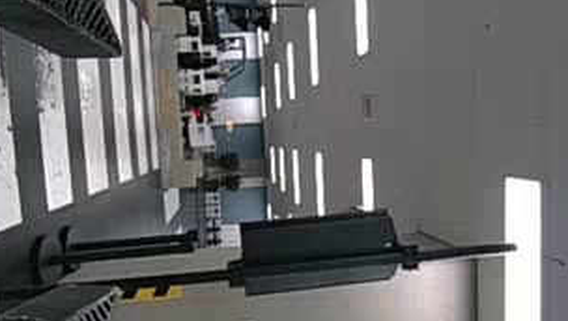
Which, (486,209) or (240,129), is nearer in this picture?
(486,209)

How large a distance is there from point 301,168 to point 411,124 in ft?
14.93

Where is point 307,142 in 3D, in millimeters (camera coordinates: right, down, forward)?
(404, -312, 7249)

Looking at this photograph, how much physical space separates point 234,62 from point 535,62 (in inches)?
313.15

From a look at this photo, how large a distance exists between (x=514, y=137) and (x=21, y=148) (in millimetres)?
2621

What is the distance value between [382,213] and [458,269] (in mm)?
1055

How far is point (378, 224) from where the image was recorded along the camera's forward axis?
184.2 cm

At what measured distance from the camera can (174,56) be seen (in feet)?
22.20

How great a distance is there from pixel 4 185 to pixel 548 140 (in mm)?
2627

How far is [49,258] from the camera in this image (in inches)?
88.17

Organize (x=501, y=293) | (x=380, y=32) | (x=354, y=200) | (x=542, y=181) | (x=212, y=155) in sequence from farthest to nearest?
(x=212, y=155) → (x=354, y=200) → (x=380, y=32) → (x=501, y=293) → (x=542, y=181)

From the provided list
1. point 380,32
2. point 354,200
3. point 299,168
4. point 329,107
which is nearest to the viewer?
point 380,32

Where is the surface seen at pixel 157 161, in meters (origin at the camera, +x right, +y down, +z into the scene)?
(-1.861, 0.015, 5.882)

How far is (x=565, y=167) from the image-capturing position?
190.1 cm

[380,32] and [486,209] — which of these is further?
[380,32]

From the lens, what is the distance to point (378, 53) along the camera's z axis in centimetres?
395.6

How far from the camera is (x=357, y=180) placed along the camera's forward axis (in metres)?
4.78

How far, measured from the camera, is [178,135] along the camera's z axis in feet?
21.67

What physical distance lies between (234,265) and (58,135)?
5.314 feet

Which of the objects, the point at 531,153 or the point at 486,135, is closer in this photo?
the point at 531,153

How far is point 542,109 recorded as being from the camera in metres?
2.02

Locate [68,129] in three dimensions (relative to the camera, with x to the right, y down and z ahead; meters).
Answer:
(-1.481, -0.212, 2.709)

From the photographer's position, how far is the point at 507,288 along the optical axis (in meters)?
2.29
